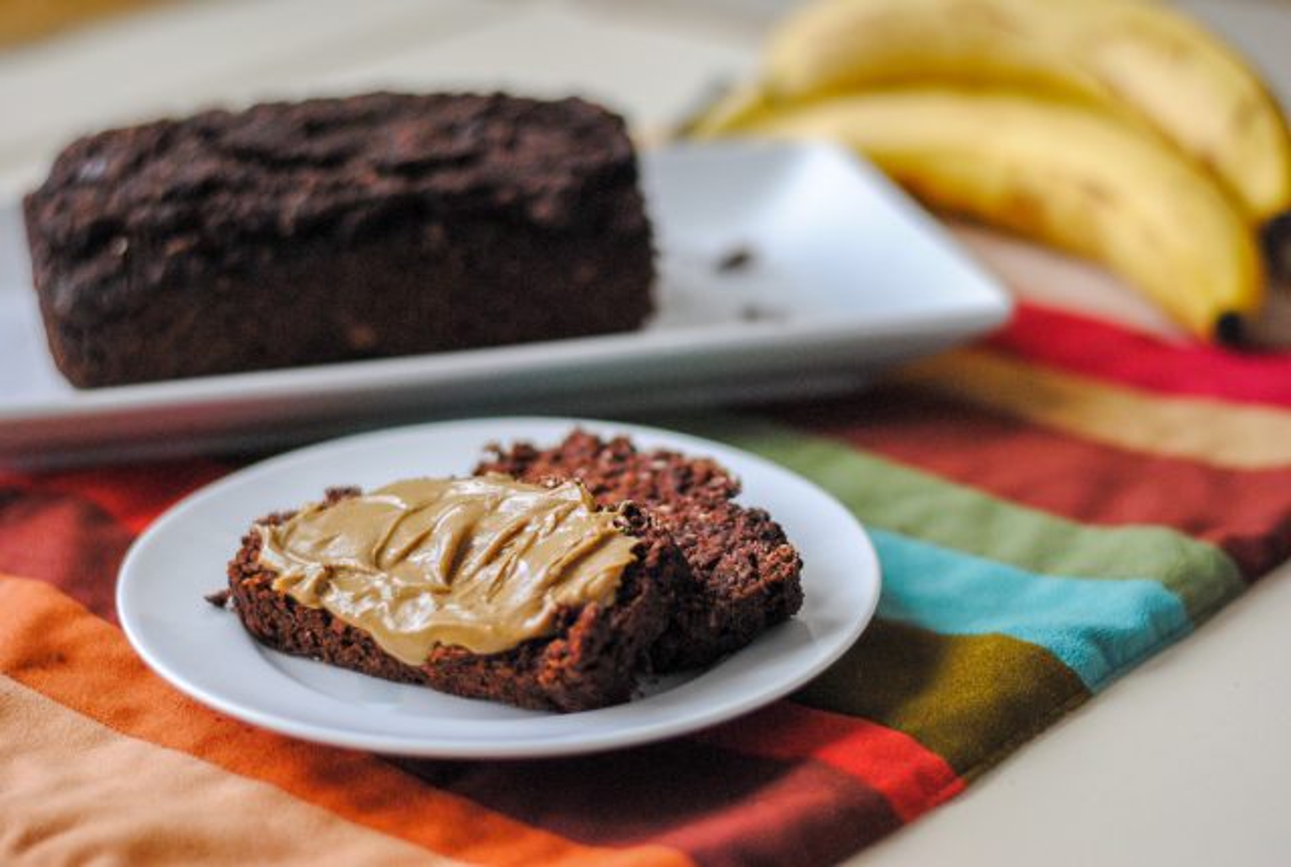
| the nut butter spread on slice estimated length | 8.0 centimetres. |
| the white round plate tip-to-tip length | 16.7 centimetres. |
| length (the yellow banana at (1058,186)) | 17.8 centimetres. |
